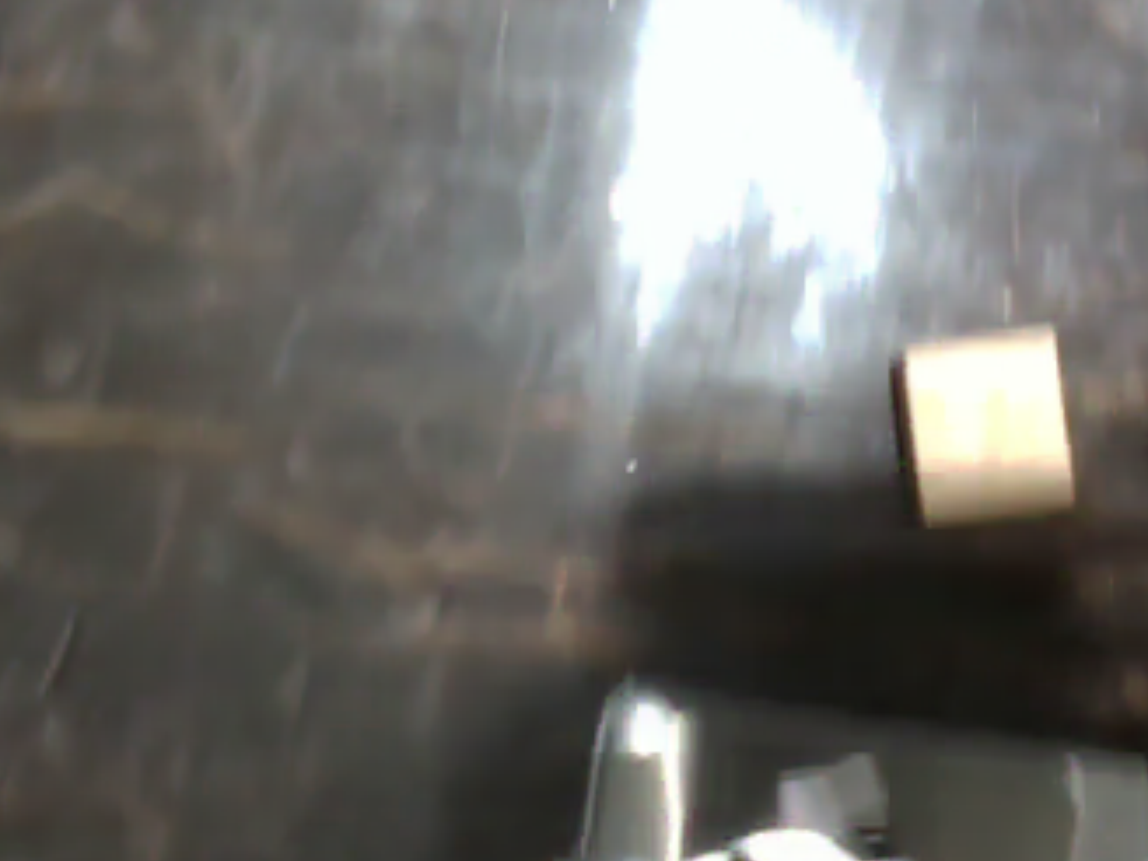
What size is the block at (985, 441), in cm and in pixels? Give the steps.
True size ≈ 3.8 cm
Opposite edges: (973, 332), (995, 520)
Size in pixels = sqrt((995 - 973)^2 + (520 - 332)^2) = 189 px
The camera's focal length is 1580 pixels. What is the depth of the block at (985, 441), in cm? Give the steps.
Depth = focal length * true size / size in pixels = 1580 * 3.8 / 189 = 31.8 cm
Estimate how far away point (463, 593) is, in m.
0.341
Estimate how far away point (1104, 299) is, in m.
0.339
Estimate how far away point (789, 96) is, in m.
0.335
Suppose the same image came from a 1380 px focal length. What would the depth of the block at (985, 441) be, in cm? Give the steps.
Depth = focal length * true size / size in pixels = 1380 * 3.8 / 189 = 27.7 cm
